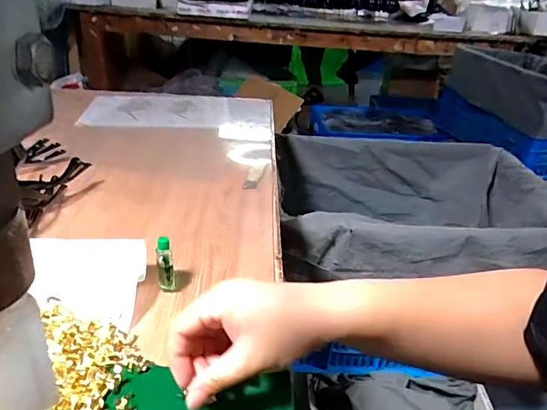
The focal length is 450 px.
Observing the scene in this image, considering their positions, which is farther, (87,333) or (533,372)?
(87,333)

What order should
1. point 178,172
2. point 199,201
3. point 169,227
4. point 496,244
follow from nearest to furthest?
point 169,227, point 199,201, point 178,172, point 496,244

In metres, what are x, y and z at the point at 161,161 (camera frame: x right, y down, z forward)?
(-0.174, -0.067, 0.698)

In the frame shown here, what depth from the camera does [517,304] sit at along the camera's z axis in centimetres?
31.1

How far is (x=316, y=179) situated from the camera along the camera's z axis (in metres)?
1.25

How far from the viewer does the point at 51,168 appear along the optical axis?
681 mm

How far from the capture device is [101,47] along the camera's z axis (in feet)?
8.09

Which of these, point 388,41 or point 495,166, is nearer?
point 495,166

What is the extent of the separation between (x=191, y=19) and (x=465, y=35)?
5.181 ft

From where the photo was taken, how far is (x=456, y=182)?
1249mm

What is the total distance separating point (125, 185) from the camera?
631 millimetres

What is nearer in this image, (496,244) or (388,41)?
(496,244)

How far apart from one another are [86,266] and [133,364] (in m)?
0.12

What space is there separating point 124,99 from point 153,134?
200 millimetres

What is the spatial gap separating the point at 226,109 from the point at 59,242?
0.62m

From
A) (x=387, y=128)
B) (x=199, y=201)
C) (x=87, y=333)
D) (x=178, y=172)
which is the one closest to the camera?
(x=87, y=333)

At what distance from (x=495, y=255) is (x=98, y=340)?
28.05 inches

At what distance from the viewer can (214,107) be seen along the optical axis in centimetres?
99.6

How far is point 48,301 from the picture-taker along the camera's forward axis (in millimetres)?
405

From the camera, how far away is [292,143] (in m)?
1.21

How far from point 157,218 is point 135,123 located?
15.77 inches

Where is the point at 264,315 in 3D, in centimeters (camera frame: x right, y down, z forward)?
(-0.6, 7.1, 29.1)

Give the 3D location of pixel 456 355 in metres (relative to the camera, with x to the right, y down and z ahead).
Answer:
(0.127, 0.104, 0.313)
